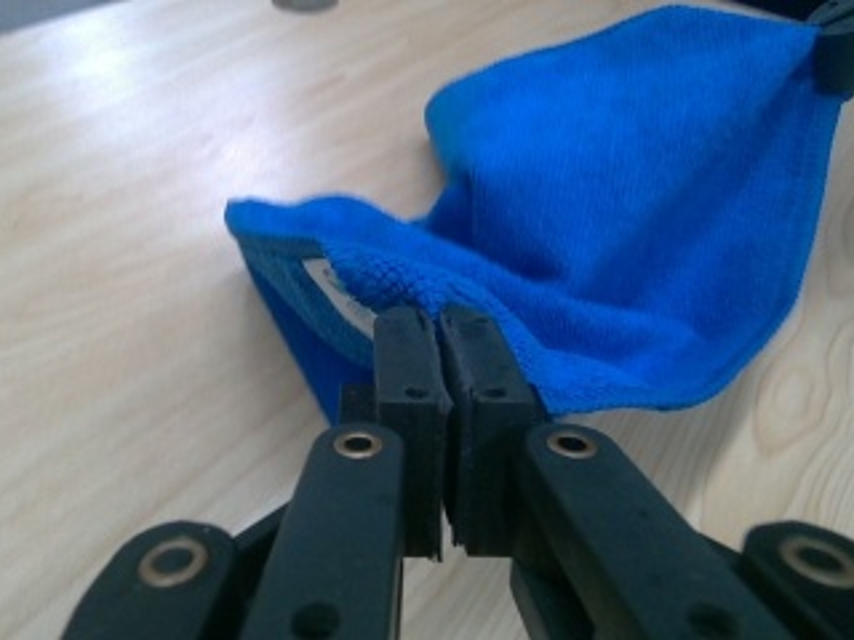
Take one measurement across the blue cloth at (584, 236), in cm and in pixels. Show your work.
Actual size ≈ 20.1 cm
Endpoints: (286, 338), (829, 154)
Size in the image = √((829 - 286)² + (338 - 154)²) = 573 px
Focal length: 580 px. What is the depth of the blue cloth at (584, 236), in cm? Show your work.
Depth = focal length × actual size / size in the image = 580 × 20.1 / 573 = 20.3 cm
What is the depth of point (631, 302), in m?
0.210
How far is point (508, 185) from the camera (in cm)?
21.1
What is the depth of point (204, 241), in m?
0.249
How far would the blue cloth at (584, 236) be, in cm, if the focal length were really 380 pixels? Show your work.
Depth = focal length × actual size / size in the image = 380 × 20.1 / 573 = 13.3 cm
